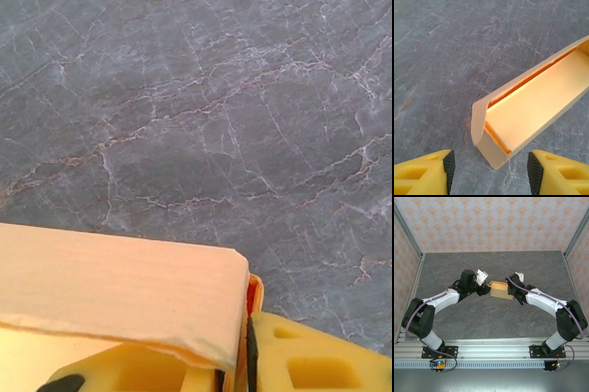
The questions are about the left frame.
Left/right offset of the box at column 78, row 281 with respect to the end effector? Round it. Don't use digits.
Four centimetres to the left
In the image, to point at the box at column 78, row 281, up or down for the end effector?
Up
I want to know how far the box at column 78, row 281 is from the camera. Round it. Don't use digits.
Nine centimetres
